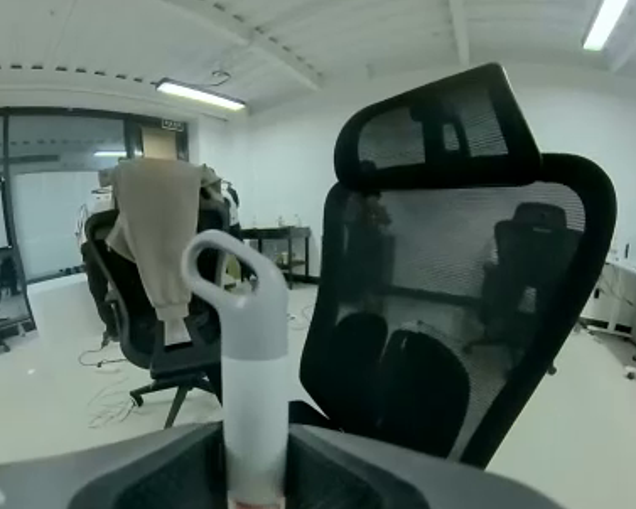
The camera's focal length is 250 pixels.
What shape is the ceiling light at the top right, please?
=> A long, narrow rectangle
Which of point x=319, y=101 and point x=19, y=341 is at the front, depth-wise?
=> Point x=19, y=341.
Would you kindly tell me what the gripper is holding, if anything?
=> A white and grey object with a looped end
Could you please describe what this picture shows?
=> A wide-angle view of a bright, white-walled office with black mesh chairs, one with a beige garment draped over it, and a pale object with a looped end held up in front of the camera.
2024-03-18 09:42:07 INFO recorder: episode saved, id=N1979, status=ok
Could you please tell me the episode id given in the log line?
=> N1979
Where along the depth axis is point x=216, y=122, counting from the camera?
=> 3.65 meters.
what is distance of the point near x=255, y=381 to the camera
=> 0.09 meters.
what is distance of point x=412, y=253 to the camera
=> 0.43 meters.
